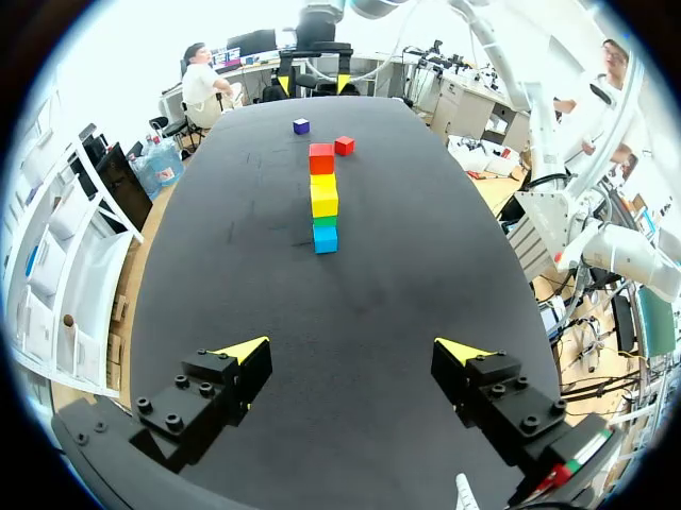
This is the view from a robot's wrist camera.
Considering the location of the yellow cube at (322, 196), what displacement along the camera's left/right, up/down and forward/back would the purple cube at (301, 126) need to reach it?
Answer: 9.0 centimetres right, 25.7 centimetres down and 22.5 centimetres back.
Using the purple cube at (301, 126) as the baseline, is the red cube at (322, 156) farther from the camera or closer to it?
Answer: Closer.
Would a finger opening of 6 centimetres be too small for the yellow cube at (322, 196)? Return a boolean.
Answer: False
